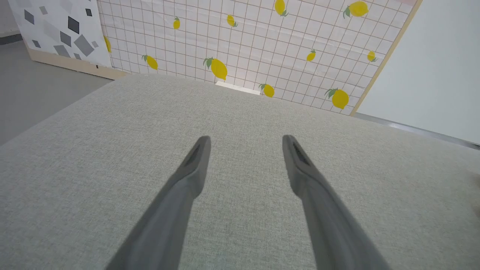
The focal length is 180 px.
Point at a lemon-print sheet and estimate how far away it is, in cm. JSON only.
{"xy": [299, 50], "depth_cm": 74.9}
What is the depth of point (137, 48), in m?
0.848
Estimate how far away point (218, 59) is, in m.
0.822
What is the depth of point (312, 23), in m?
0.689
